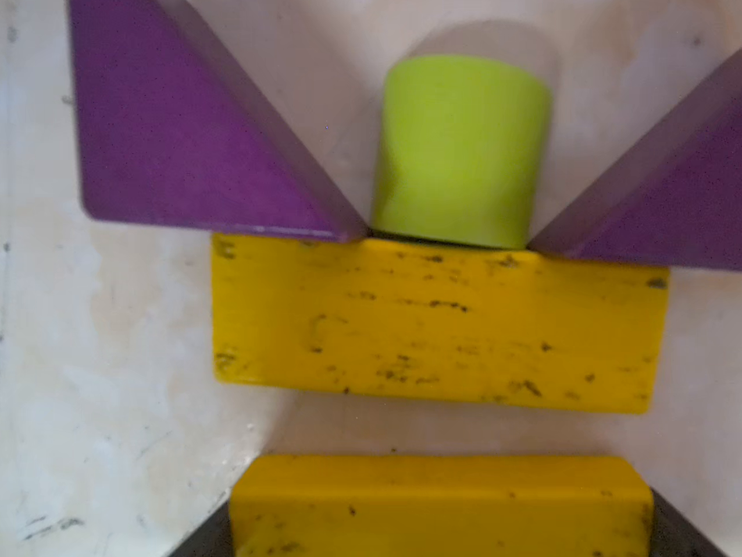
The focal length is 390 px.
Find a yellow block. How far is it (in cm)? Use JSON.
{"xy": [437, 535], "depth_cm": 8.2}
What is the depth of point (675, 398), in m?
0.098
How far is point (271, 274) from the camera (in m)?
0.078
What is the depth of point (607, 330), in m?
0.079
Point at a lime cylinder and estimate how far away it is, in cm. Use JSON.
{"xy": [459, 148], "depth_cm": 7.0}
